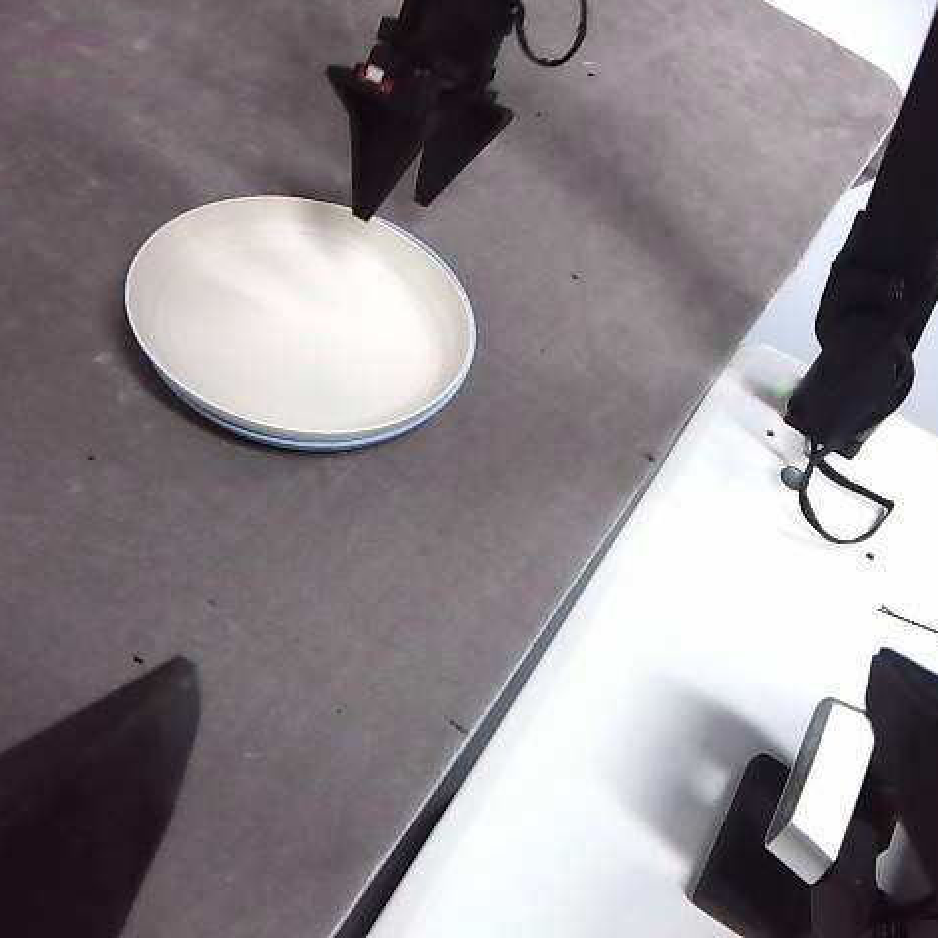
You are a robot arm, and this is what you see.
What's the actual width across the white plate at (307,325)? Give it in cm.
20.2cm

